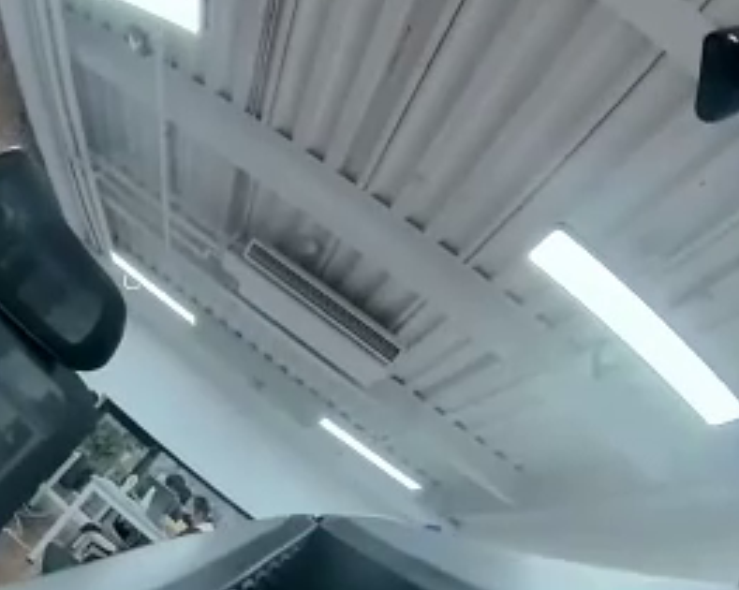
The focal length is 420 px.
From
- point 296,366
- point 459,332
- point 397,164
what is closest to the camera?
point 397,164

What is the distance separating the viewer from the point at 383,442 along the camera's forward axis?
4093 millimetres

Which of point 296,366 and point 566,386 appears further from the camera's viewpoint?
point 296,366

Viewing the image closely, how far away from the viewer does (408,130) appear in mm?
2144

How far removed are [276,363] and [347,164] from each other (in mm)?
2614

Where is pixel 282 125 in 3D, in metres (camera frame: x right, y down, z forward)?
(-0.519, -1.056, 2.467)

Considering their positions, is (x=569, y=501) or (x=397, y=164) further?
(x=569, y=501)

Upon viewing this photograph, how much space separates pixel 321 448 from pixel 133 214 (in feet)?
10.23

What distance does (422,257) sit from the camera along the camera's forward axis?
2.56m

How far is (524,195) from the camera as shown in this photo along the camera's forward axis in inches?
82.93

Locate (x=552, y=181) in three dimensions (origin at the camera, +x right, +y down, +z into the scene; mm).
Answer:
(893, -547, 1985)

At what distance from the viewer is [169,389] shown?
4.06 metres

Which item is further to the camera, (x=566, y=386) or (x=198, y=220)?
(x=198, y=220)

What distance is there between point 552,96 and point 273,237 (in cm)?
219.2

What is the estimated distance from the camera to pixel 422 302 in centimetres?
289.9

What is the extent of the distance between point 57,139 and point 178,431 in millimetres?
3060

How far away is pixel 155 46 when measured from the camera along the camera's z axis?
1942 mm

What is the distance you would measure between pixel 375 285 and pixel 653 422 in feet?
6.68

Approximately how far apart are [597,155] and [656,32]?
2.209ft

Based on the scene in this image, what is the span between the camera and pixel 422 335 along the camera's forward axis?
312.1 cm

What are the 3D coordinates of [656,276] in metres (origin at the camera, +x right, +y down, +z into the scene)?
(1.491, -0.094, 2.039)

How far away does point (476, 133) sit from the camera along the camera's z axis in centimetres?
199.6

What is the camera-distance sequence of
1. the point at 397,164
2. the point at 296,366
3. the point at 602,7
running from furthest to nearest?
the point at 296,366
the point at 397,164
the point at 602,7
